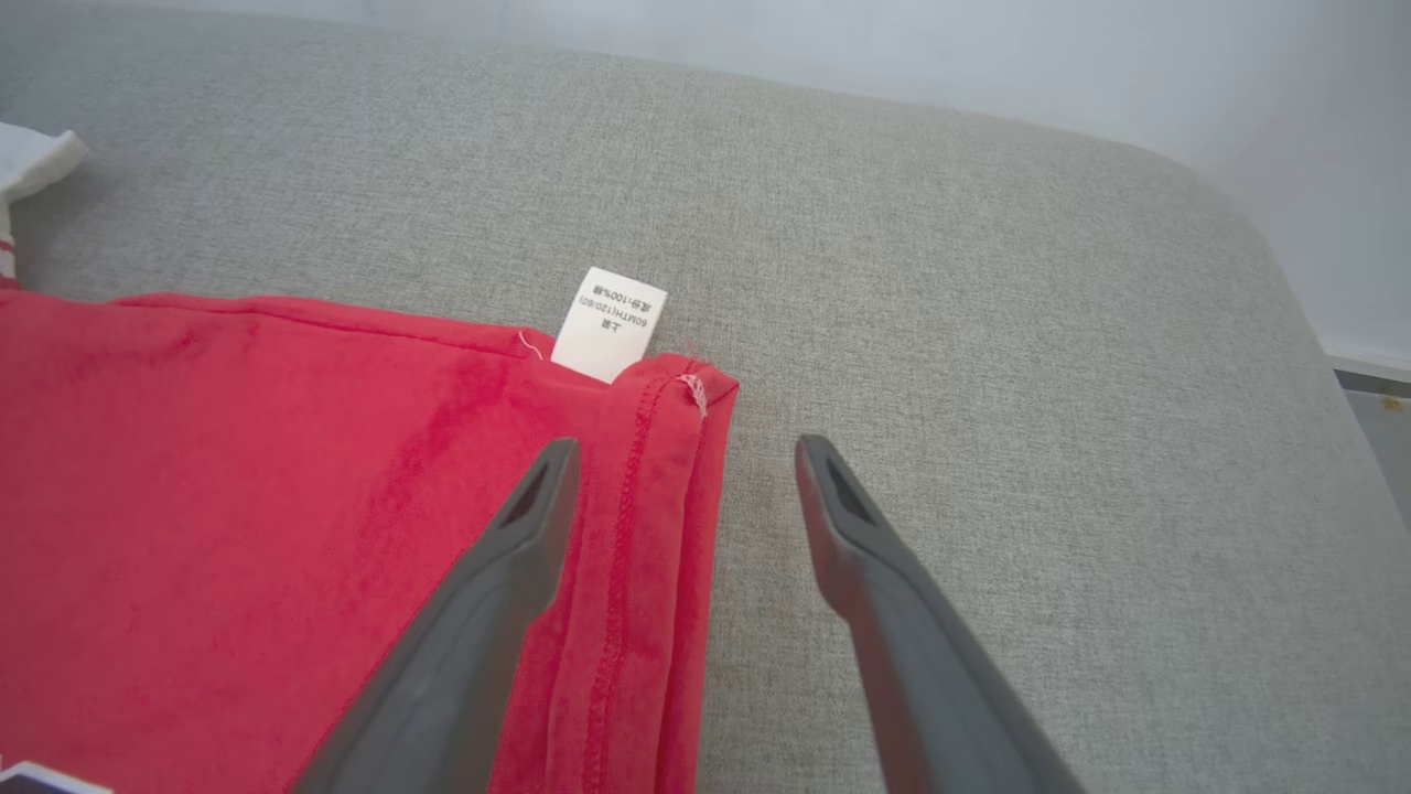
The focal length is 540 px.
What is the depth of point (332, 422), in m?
0.155
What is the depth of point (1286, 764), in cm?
15.5
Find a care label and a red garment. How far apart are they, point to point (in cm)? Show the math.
Care label: pixel (614, 312), depth ≈ 16.7 cm
Red garment: pixel (271, 448), depth ≈ 15.0 cm
Difference across the image ≈ 10.4 cm
Depth difference = 16.7 - 15.0 = 1.7 cm
Distance = √(difference across the image² + depth difference²) = √(10.4² + 1.7²) = 10.5 cm
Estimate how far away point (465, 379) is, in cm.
16.5
